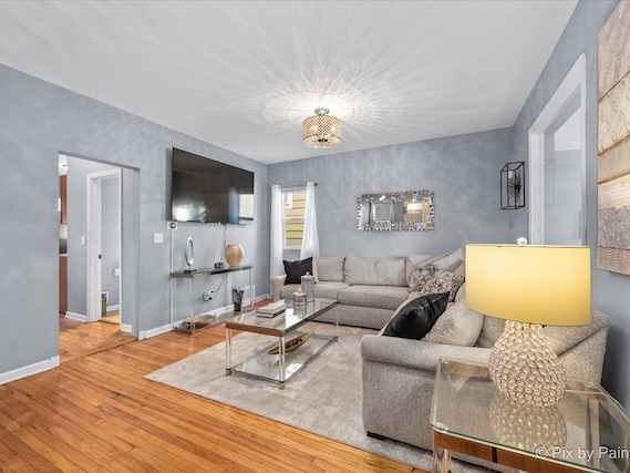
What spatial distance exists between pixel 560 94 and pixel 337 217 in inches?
131

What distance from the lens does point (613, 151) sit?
130 centimetres

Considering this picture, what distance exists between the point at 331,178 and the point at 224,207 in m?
1.83

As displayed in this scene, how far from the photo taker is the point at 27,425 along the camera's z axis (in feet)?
6.07

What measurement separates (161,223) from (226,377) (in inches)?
85.3

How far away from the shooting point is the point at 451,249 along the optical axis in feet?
14.2

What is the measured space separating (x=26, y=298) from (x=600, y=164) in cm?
403

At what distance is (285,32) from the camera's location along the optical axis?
6.69ft

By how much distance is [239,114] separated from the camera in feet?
11.1

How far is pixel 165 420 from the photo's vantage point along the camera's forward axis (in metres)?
1.92

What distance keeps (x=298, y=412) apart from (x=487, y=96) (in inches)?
131

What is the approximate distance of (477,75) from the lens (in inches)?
104

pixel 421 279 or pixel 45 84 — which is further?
pixel 421 279

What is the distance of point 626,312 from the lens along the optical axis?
4.23 feet

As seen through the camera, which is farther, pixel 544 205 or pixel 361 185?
pixel 361 185

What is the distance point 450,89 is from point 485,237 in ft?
7.13

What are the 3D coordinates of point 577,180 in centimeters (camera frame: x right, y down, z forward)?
(253, -55, 297)

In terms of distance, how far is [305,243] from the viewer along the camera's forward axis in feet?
17.2

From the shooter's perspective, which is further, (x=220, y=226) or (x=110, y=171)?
(x=220, y=226)

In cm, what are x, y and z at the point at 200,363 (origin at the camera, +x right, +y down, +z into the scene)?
(-105, 117, 275)

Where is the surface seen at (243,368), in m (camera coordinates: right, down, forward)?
(-0.62, 1.13, 2.58)

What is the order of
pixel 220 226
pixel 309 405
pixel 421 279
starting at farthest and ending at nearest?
1. pixel 220 226
2. pixel 421 279
3. pixel 309 405

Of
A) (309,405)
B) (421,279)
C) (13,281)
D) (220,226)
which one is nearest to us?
(309,405)
